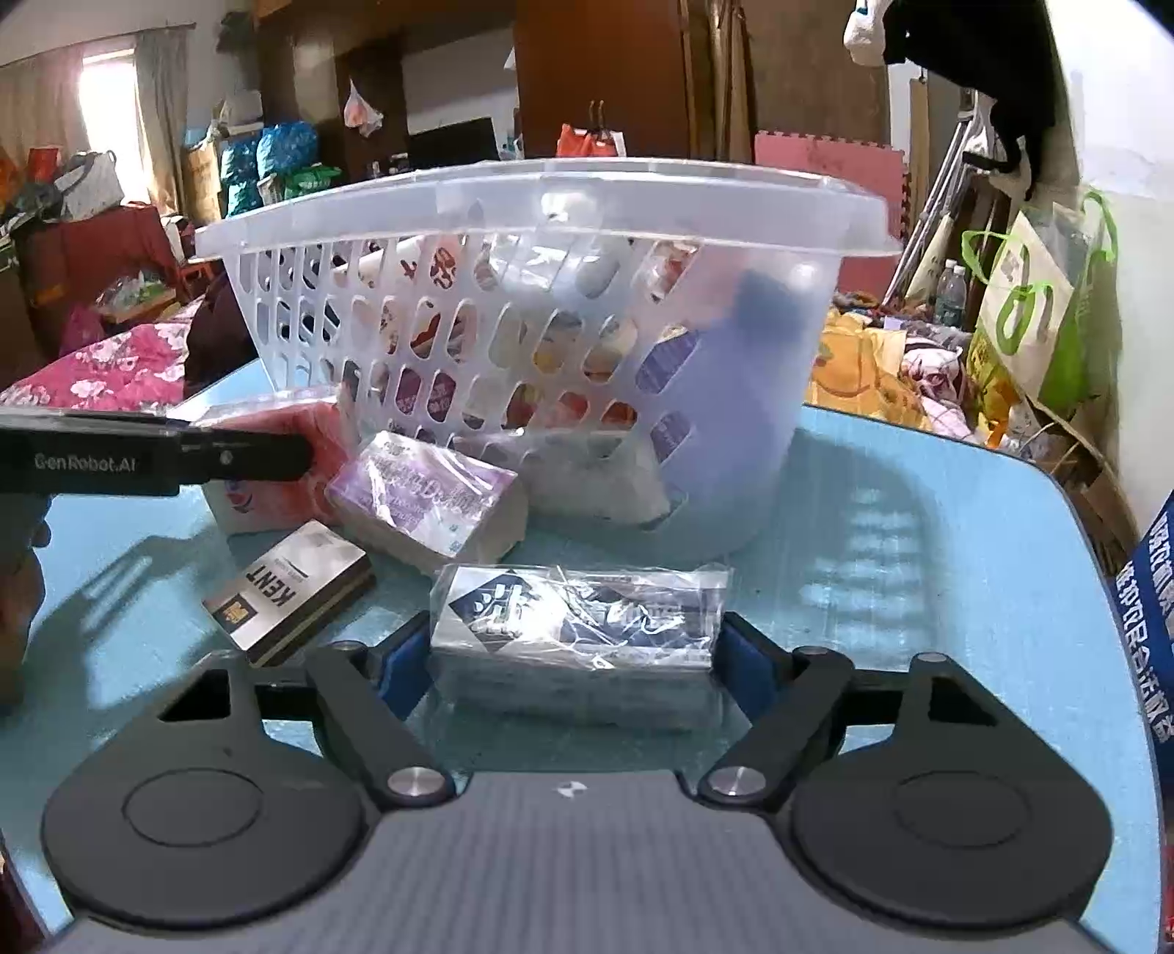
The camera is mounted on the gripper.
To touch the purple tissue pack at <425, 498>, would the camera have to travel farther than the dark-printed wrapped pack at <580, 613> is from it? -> yes
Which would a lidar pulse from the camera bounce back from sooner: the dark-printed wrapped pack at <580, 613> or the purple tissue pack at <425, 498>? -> the dark-printed wrapped pack
